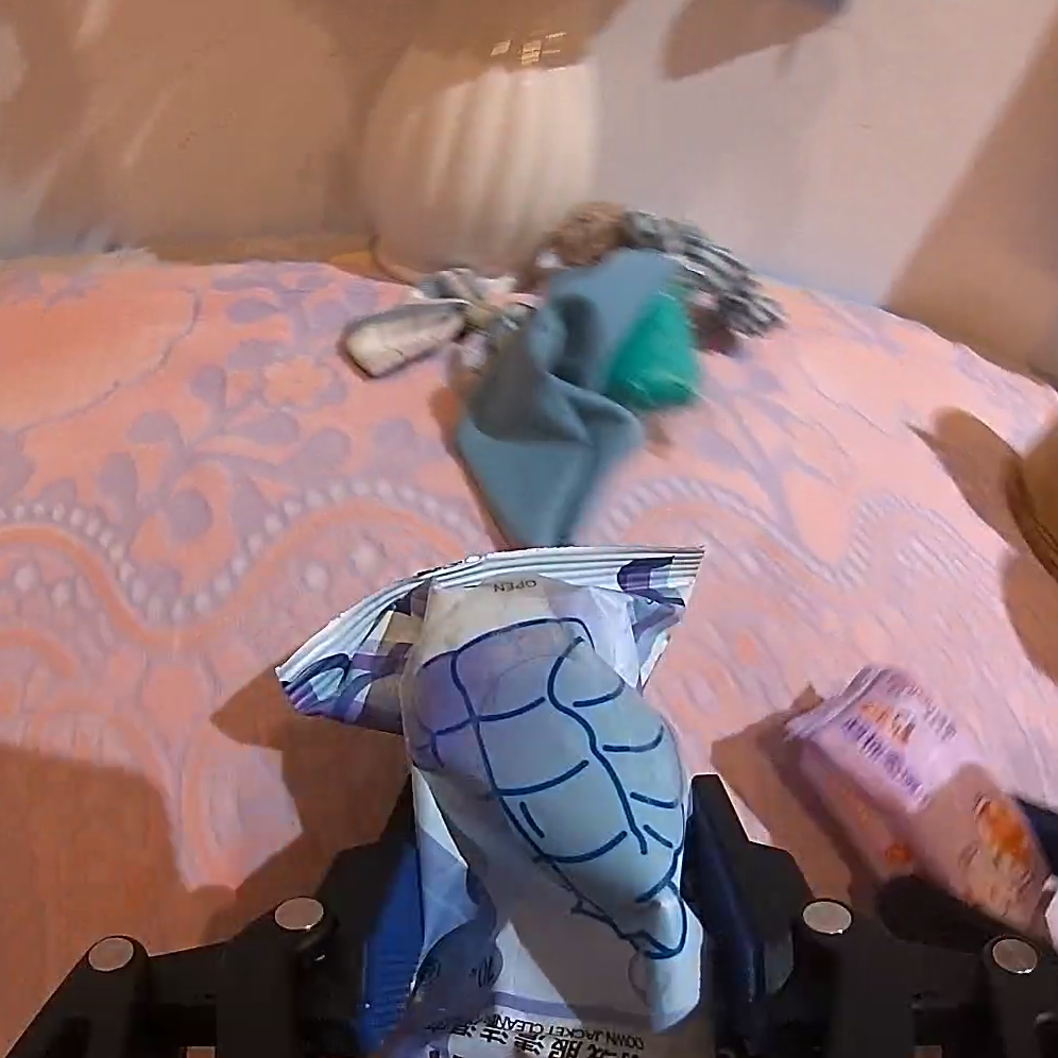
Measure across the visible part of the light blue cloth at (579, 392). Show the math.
True size ≈ 4.8 cm
Endpoints: (505, 341), (642, 436)
Size in pixels = √((642 − 505)² + (436 − 341)²) = 167 px
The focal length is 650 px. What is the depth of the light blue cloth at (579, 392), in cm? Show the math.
Depth = focal length × true size ÷ size in pixels = 650 × 4.8 ÷ 167 = 18.7 cm
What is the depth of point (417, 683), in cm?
10.1
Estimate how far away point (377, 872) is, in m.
0.086
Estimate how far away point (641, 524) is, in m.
0.194
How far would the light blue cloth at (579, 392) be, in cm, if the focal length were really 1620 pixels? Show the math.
Depth = focal length × true size ÷ size in pixels = 1620 × 4.8 ÷ 167 = 46.6 cm
